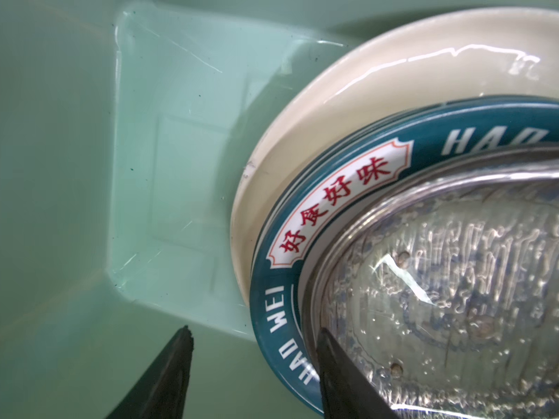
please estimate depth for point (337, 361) About 0.077 meters.
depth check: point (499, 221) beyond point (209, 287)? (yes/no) No.
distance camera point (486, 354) About 0.113 meters.
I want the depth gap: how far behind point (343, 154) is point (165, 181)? About 0.059 meters.
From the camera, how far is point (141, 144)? About 0.148 meters.
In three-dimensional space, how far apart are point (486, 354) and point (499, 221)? About 0.058 meters.
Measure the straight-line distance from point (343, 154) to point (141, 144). About 0.130 meters.
